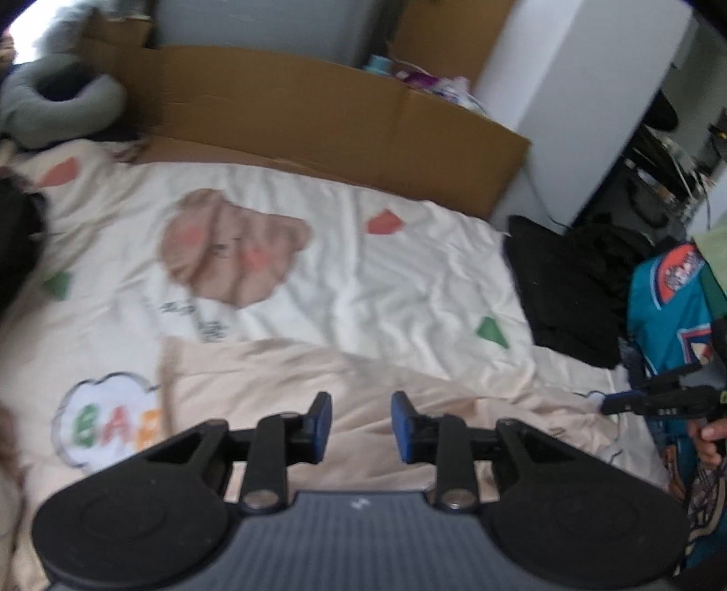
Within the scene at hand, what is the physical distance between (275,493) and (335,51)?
69.6cm

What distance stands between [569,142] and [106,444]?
82.9cm

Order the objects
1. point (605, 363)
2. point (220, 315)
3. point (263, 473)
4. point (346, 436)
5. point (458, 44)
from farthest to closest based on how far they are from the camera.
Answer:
point (458, 44) > point (605, 363) > point (220, 315) > point (346, 436) > point (263, 473)

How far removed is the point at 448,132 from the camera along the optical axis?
507mm

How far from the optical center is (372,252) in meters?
0.477

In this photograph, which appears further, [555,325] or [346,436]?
[555,325]

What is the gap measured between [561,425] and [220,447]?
0.382 m

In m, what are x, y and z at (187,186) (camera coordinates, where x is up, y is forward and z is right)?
(0.207, 0.446, -0.275)

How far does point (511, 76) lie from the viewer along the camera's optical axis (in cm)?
51.6

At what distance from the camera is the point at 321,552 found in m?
0.045

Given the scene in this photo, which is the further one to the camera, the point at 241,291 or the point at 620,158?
the point at 620,158

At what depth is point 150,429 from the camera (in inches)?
9.53

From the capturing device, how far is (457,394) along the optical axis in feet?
1.165

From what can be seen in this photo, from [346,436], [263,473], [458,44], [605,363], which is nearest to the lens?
[263,473]

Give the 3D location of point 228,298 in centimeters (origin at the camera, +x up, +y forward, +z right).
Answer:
(2.2, 35.7, -15.1)

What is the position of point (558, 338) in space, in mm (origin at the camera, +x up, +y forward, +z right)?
(-33, 456, 307)

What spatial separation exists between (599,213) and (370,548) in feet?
3.277

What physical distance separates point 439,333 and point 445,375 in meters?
0.062

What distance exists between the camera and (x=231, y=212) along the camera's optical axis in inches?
17.39

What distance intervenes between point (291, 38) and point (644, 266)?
0.813 metres

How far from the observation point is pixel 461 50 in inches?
24.37

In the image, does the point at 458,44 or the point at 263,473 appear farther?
the point at 458,44

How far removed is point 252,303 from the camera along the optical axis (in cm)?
36.3
